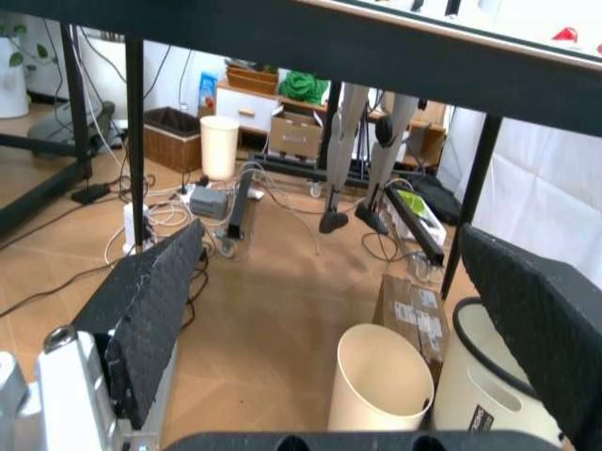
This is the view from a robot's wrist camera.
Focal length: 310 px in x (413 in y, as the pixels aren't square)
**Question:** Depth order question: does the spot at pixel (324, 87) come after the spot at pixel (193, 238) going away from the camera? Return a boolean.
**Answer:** true

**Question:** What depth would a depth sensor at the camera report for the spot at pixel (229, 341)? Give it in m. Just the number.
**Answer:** 1.028

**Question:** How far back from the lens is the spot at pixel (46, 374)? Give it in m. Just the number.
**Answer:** 0.062

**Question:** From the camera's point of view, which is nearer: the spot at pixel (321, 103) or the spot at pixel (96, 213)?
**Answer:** spot at pixel (96, 213)

